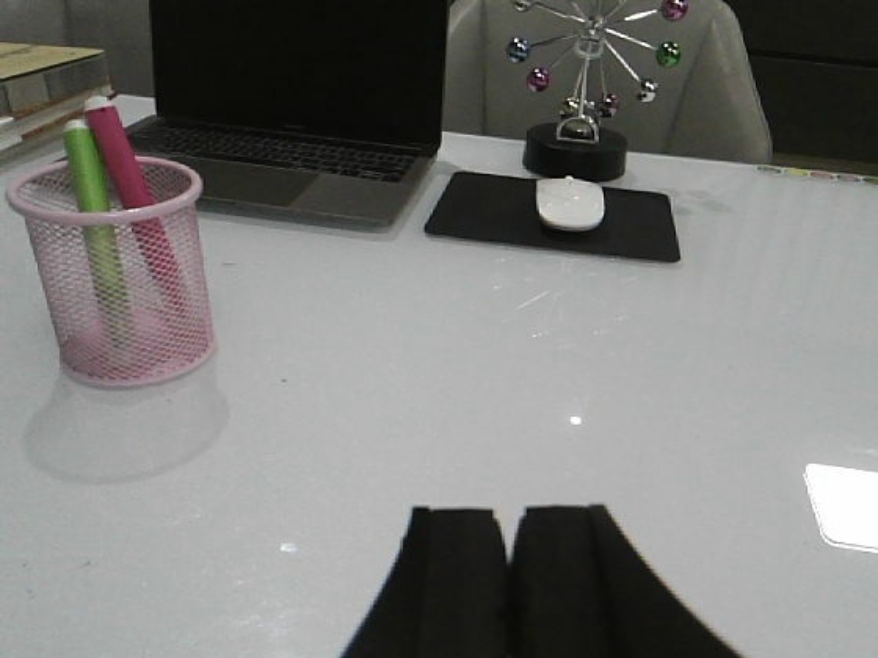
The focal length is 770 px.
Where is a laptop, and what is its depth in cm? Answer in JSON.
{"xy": [301, 105], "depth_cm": 78.7}
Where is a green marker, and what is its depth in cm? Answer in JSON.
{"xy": [79, 140], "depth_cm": 40.7}
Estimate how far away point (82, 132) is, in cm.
40.8
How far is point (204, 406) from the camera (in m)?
0.405
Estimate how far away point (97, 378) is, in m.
0.412
